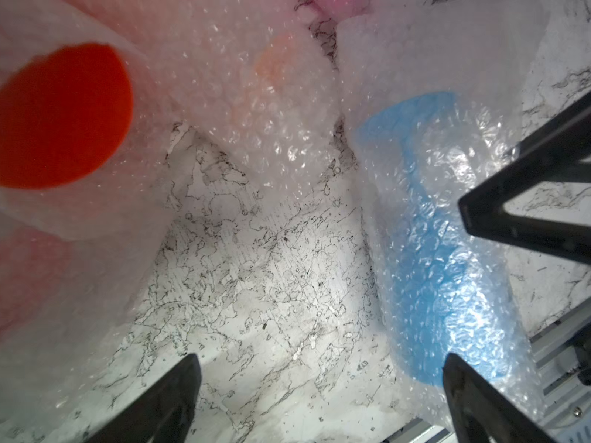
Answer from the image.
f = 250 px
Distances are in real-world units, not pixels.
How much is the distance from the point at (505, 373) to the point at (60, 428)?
307mm.

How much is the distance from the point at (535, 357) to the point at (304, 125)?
316mm.

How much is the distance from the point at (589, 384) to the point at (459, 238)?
285mm.

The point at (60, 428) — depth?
194mm.

